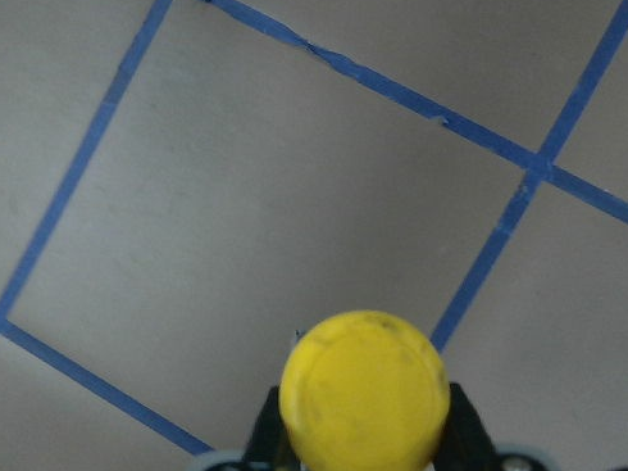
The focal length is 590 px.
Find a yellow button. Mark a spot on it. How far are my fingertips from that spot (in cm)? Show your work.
Where the fingertips would meet: pixel (362, 426), depth: about 16.0 cm
Yellow button: pixel (364, 385), depth: about 13.4 cm
Forward = object depth - fingertip depth = 13.4 - 16.0 = -2.6 cm
Right of the fingertips: about -0.1 cm
Down from the fingertips: about -1.9 cm
Total distance = sqrt(forward^2 + right^2 + down^2) = sqrt((-2.6)^2 + (-0.1)^2 + (-1.9)^2) = 3.2 cm
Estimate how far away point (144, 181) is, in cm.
35.6
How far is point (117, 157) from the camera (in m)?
0.358
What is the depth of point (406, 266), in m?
0.335
